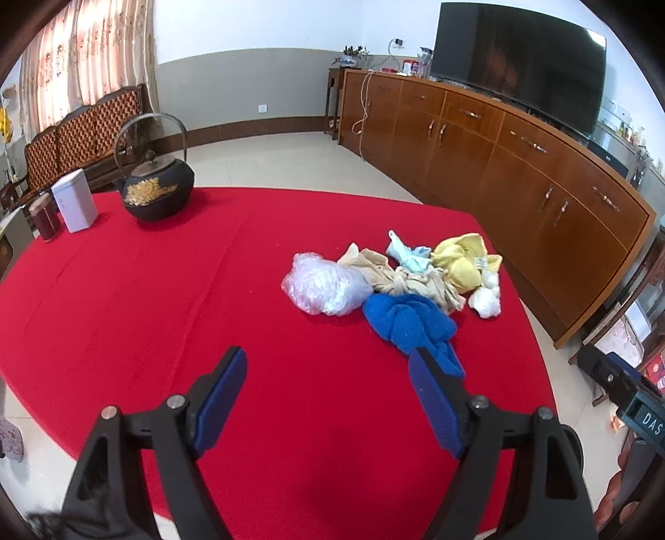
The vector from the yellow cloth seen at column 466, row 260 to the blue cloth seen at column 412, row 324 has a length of 13.2 cm.
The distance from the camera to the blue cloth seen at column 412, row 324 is 21.8 cm.
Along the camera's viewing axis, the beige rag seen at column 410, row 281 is 26.5 cm out.
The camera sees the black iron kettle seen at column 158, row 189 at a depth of 32.0 cm.
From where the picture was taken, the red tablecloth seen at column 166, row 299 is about 26.1 cm away.
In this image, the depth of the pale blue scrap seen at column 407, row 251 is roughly 29.9 cm.
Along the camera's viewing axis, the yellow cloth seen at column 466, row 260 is 28.0 cm out.
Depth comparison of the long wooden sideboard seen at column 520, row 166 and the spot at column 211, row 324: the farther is the long wooden sideboard seen at column 520, row 166.
